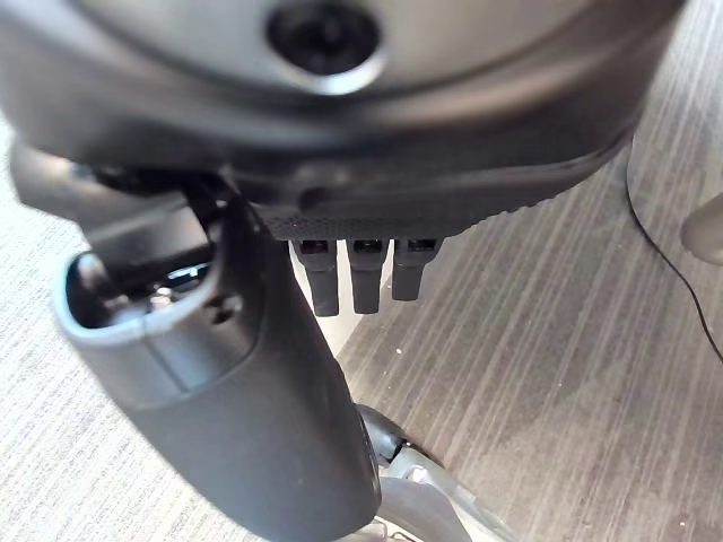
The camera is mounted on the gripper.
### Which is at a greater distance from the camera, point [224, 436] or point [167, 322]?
point [224, 436]

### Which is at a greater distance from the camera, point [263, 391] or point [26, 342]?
point [26, 342]

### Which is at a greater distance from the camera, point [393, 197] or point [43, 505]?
point [43, 505]

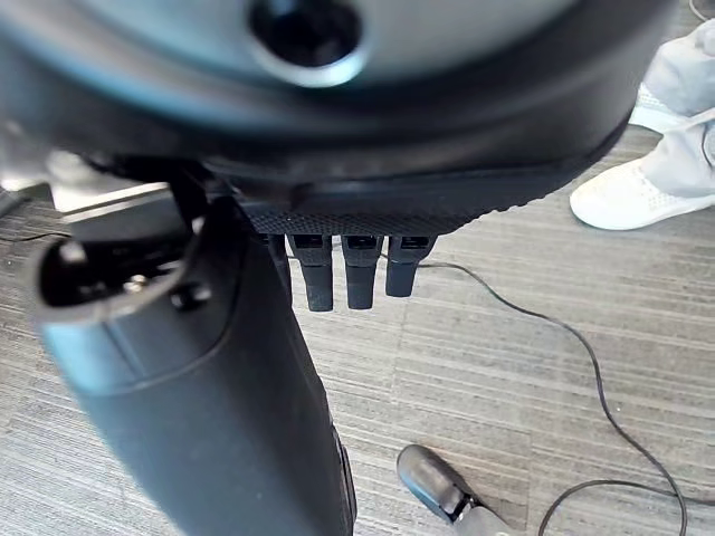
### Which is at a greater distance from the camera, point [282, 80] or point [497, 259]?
point [497, 259]

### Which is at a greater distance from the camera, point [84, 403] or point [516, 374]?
point [516, 374]

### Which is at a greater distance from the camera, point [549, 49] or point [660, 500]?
point [660, 500]

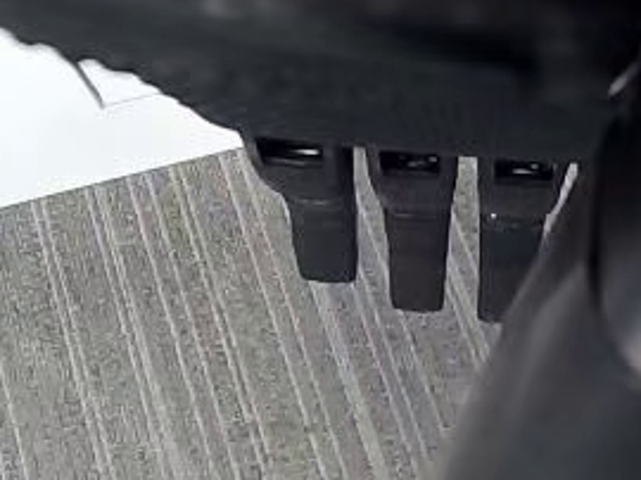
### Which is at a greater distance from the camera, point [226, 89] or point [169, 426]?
point [169, 426]

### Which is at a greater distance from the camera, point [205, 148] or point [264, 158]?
point [205, 148]

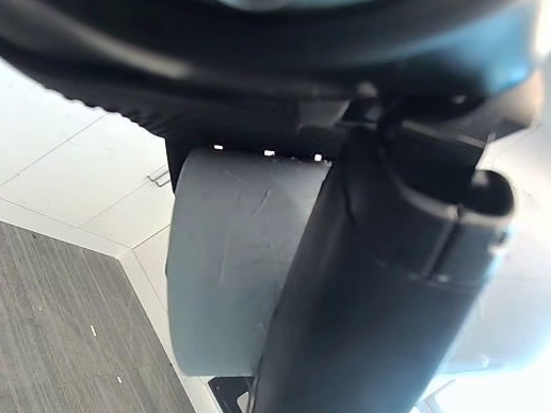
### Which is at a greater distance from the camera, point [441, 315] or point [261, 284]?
point [261, 284]

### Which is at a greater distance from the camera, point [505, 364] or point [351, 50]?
point [505, 364]

